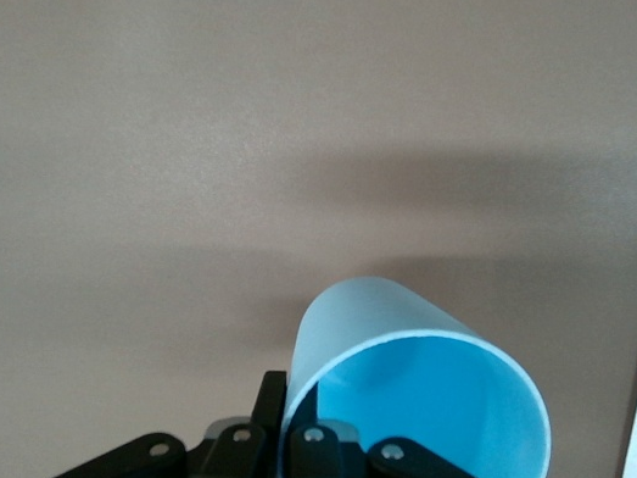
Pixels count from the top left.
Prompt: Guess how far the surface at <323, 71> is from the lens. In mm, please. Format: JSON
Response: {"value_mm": 250}

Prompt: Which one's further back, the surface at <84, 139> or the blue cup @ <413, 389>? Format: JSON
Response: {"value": "surface at <84, 139>"}

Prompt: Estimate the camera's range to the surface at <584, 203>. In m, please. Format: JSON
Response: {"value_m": 0.25}

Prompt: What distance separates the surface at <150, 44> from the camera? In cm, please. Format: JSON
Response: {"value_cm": 25}

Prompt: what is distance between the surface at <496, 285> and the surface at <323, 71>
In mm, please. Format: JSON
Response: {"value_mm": 149}

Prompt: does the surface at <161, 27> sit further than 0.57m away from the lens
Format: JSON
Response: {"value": false}

